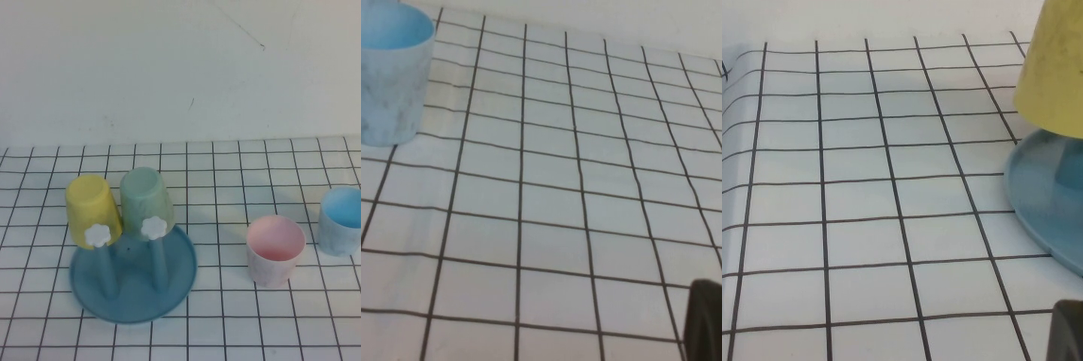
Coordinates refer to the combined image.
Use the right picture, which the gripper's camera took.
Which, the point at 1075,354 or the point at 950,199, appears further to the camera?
the point at 950,199

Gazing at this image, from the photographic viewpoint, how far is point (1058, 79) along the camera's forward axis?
0.333m

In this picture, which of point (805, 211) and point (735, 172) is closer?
point (805, 211)

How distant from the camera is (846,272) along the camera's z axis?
1.085ft

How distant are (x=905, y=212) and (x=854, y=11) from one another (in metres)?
0.275

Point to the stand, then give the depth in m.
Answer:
(1073, 219), 0.372 m

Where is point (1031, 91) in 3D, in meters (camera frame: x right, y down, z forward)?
(0.077, -0.054, 0.351)

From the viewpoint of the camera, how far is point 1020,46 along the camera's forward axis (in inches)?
22.86

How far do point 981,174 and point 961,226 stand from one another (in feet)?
0.193

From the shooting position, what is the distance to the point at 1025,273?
33.7 centimetres

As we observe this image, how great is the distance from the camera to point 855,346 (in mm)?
292

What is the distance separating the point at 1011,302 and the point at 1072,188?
4.49 inches

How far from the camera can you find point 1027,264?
0.343 metres

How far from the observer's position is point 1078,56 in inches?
12.68

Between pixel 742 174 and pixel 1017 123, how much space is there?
22.0 centimetres

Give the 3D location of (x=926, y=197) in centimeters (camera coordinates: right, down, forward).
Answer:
(1.6, 1.1, 38.8)

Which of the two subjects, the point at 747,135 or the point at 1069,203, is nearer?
the point at 1069,203

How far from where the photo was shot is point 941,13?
586 mm
